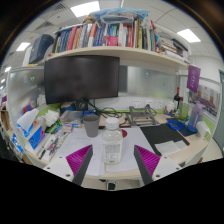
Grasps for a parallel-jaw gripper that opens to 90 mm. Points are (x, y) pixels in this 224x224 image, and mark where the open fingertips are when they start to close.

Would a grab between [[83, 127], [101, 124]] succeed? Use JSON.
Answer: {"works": true}

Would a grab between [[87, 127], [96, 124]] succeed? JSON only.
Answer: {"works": false, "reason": "too_narrow"}

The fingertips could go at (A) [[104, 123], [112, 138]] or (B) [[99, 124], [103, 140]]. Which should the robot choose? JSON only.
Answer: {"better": "A", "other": "slips"}

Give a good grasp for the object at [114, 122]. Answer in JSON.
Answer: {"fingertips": [[99, 128], [125, 130]]}

